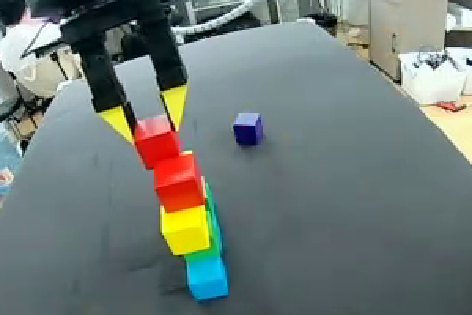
Q: Tell me the width of the yellow cube @ (x=184, y=229) in the real world. (Unit: millimeters) Reply in plain English.
A: Probably around 34 mm.
Q: teleop here, will the red cube @ (x=178, y=177) fit between the pads at 20 mm open? (yes/no)
A: no
Q: Roughly how far is the purple cube @ (x=247, y=126) from the yellow cube @ (x=184, y=229) in the actual scene? (Unit: millimeters) Reply in plain English.
A: About 218 mm, straight-line.
